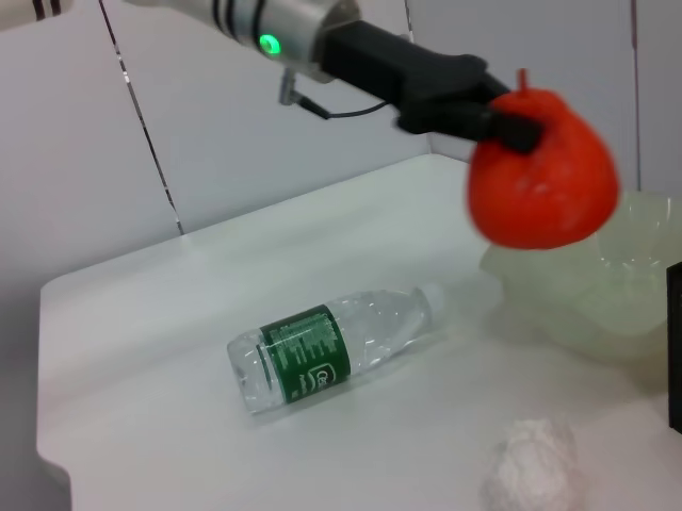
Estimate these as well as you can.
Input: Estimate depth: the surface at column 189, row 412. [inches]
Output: 20.4
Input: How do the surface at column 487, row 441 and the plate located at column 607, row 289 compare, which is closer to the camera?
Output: surface at column 487, row 441
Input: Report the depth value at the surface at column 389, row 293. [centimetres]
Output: 52.2
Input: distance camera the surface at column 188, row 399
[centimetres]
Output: 53.6
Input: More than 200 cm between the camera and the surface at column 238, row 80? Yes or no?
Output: No.
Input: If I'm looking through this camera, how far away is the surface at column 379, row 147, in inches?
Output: 39.1
